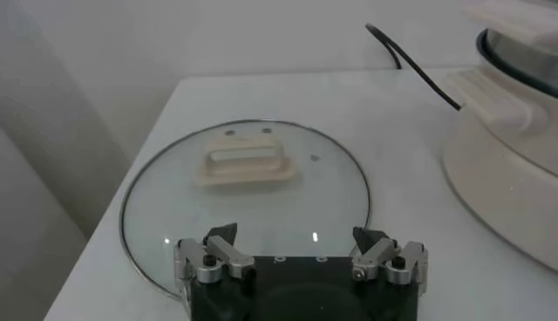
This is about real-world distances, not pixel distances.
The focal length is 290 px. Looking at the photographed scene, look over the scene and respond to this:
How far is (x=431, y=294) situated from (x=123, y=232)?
0.970 ft

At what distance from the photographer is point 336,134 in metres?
0.418

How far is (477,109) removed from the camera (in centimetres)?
22.5

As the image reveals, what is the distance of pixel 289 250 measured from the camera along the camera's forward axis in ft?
0.901

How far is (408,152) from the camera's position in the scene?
15.23 inches

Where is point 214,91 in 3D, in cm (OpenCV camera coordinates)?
(-12.2, -12.9, 52.5)

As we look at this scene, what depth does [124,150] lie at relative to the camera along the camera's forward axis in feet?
2.205

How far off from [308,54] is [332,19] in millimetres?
75

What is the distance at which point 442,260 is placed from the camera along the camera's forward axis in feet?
0.875

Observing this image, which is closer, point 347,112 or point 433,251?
point 433,251

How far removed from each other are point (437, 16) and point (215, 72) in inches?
17.01

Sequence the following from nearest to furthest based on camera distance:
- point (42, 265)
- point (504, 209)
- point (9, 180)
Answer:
point (504, 209) → point (9, 180) → point (42, 265)

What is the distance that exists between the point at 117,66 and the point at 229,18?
24.2cm

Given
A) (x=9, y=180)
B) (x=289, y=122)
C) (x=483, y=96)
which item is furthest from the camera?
(x=9, y=180)

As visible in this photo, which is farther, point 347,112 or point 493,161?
point 347,112

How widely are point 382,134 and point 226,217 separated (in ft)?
0.835

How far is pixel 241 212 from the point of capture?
0.309m

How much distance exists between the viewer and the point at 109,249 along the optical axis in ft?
0.929

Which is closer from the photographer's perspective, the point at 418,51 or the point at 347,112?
the point at 347,112

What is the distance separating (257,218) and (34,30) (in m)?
0.550

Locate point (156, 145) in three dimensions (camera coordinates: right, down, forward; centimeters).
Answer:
(-17.5, -2.3, 40.4)

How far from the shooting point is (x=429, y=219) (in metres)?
0.303

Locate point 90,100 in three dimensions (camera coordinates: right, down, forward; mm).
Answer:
(-398, -127, 595)
